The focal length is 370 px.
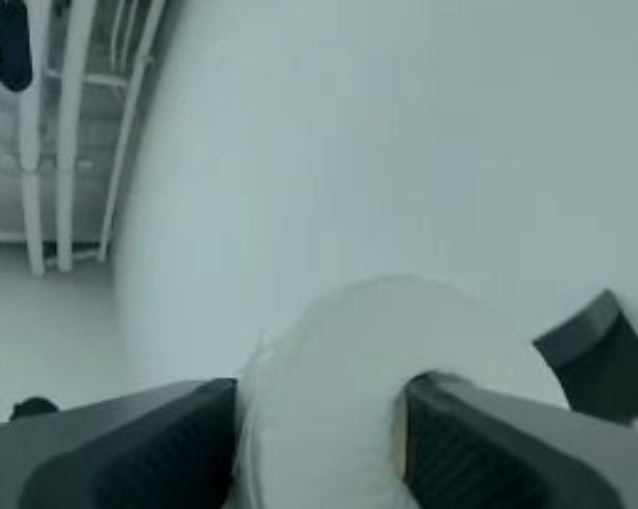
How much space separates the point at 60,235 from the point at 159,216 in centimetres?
109.9

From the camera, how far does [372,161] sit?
45.0 centimetres

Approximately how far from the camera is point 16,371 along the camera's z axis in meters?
1.740

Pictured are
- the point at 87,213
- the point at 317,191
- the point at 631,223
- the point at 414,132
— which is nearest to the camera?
the point at 631,223

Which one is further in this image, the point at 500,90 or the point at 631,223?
the point at 500,90

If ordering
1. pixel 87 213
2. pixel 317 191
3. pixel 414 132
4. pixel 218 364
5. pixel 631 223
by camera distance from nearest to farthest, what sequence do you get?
pixel 631 223, pixel 414 132, pixel 317 191, pixel 218 364, pixel 87 213

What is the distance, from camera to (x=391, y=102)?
415 mm

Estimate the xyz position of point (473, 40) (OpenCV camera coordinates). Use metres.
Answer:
(0.158, -0.212, 0.321)

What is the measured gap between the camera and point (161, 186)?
1.271 meters

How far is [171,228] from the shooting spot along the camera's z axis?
1.166 metres

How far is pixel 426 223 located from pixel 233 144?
1.723 ft

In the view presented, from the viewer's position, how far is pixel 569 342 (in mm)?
202

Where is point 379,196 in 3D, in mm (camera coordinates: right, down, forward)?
(74, -69, 444)

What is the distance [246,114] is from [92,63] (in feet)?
3.602

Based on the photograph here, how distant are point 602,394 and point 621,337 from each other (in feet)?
0.163

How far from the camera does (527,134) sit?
29.2 centimetres

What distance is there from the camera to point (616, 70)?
0.731ft

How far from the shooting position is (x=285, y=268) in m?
0.622

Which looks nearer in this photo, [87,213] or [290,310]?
[290,310]

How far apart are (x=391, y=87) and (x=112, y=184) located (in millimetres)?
1778

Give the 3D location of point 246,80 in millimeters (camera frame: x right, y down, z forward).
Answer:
(-156, -363, 720)

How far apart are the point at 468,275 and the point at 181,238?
91.3cm

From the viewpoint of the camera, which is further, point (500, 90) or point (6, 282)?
point (6, 282)
